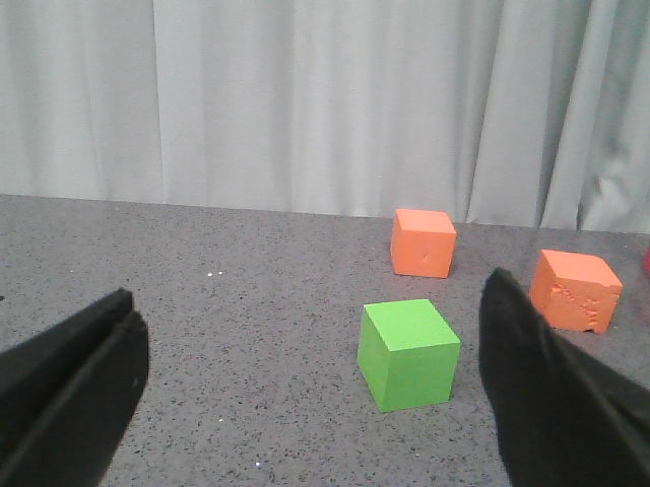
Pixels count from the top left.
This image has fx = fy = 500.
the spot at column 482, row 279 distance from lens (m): 0.59
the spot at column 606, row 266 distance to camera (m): 0.51
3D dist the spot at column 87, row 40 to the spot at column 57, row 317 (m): 0.36
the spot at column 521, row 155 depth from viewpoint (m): 0.68
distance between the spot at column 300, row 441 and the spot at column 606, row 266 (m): 0.36
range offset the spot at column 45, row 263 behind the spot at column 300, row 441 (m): 0.19
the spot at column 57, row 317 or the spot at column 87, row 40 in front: spot at column 57, row 317
